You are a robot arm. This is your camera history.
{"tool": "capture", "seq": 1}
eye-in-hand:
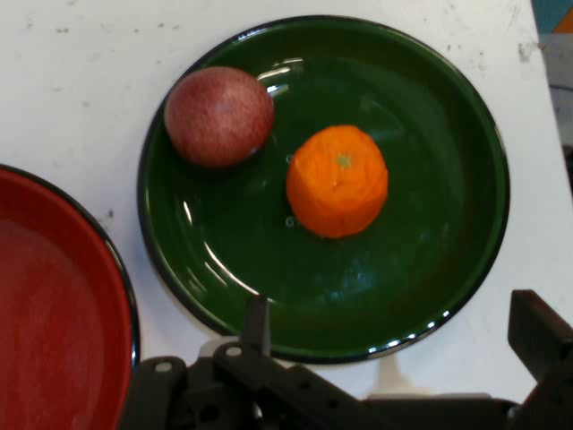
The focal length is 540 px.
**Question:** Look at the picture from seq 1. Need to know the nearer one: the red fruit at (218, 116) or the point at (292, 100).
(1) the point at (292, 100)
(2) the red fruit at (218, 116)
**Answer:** (2)

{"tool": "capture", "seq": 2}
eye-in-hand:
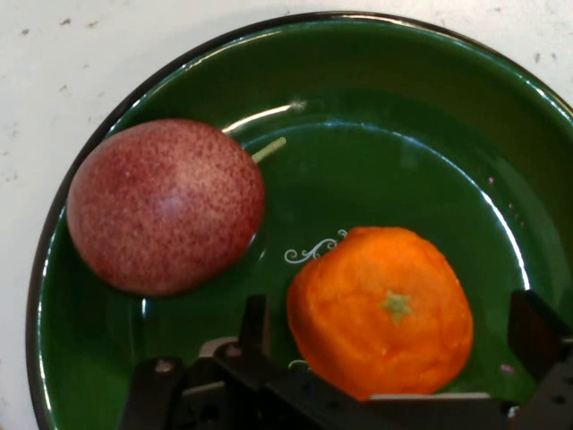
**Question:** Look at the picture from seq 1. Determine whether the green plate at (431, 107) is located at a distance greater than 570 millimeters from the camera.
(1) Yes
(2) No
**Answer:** (2)

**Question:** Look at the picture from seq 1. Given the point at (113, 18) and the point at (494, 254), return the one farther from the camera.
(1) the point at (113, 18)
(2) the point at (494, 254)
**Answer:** (1)

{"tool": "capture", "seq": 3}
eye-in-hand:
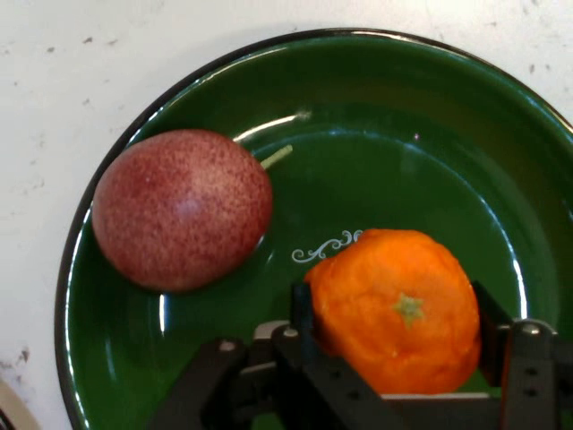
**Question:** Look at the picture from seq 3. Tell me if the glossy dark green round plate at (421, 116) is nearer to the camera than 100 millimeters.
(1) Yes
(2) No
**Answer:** (2)

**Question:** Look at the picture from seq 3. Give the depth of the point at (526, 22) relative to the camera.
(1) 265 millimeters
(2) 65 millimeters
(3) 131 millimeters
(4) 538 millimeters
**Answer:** (1)

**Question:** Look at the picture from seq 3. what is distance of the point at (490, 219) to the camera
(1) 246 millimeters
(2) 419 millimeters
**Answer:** (1)

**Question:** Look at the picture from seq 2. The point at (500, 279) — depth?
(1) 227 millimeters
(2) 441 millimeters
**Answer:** (1)

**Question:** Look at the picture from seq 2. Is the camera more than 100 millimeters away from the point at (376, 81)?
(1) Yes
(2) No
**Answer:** (1)

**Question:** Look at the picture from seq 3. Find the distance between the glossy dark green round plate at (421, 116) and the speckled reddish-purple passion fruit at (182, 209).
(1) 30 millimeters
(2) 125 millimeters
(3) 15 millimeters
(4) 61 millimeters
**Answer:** (2)

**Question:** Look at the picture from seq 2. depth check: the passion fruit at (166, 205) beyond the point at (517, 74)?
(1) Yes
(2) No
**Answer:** (2)

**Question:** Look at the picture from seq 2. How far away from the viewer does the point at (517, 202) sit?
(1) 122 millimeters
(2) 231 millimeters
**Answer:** (2)

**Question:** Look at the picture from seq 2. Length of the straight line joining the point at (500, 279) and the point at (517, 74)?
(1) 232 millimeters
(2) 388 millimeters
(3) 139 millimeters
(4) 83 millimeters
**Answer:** (4)

